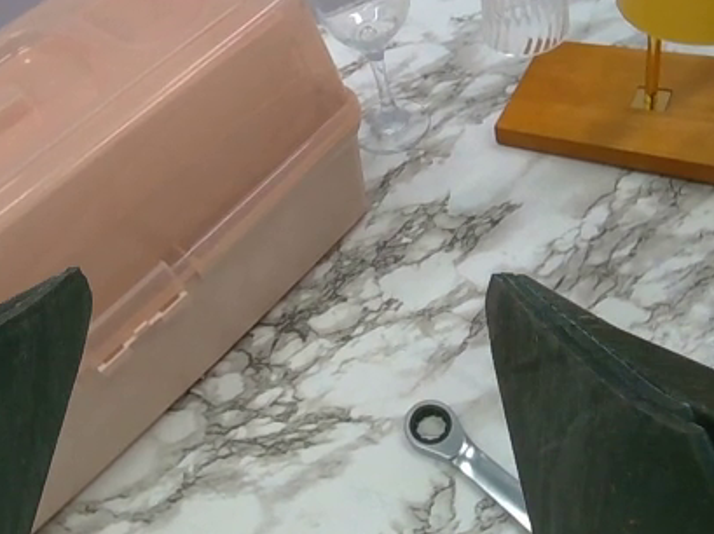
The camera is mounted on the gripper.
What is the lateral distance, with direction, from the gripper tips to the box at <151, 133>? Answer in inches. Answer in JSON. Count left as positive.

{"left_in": 3.4}

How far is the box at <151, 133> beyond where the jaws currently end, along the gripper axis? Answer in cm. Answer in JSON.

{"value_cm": 19.3}

